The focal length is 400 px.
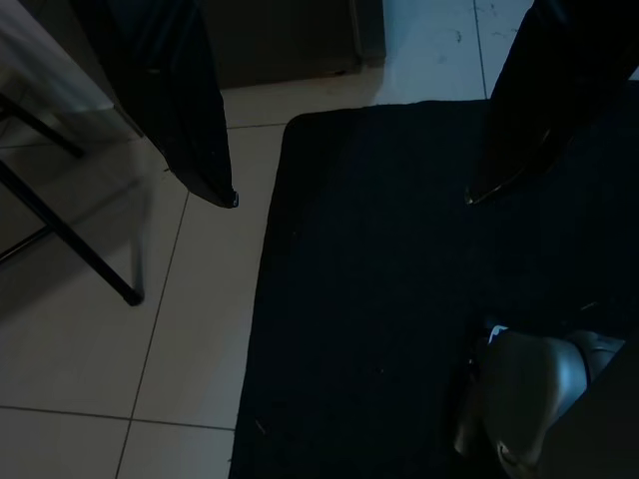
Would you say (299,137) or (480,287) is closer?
(480,287)

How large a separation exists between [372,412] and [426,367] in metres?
0.10

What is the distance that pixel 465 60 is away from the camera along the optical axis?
0.81 meters

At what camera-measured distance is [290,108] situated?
2.763 feet

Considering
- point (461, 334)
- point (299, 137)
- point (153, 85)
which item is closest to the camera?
point (153, 85)

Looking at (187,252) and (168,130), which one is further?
(187,252)

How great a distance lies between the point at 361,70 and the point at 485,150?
831mm

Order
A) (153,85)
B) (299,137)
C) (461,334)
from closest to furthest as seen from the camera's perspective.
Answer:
(153,85), (461,334), (299,137)

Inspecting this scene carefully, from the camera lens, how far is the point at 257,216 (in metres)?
0.74

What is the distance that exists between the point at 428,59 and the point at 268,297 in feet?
1.96

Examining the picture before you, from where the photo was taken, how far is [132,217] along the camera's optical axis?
80.2 centimetres

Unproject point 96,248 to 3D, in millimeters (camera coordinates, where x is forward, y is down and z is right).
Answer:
(788, 1, -452)

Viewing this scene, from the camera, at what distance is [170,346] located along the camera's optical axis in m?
0.67

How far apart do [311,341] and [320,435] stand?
0.438ft

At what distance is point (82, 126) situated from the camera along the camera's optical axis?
87.3cm

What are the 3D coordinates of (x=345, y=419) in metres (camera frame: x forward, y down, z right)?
(0.558, 0.243, 0.036)

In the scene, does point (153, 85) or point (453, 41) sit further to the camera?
point (453, 41)

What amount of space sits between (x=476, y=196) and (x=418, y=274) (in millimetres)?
531

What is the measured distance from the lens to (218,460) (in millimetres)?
570

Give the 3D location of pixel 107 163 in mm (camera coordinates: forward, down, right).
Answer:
(871, -190, -476)

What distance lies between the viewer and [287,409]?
57.9 cm

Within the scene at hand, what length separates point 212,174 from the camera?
0.09 meters

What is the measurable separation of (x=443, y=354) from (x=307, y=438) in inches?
9.02
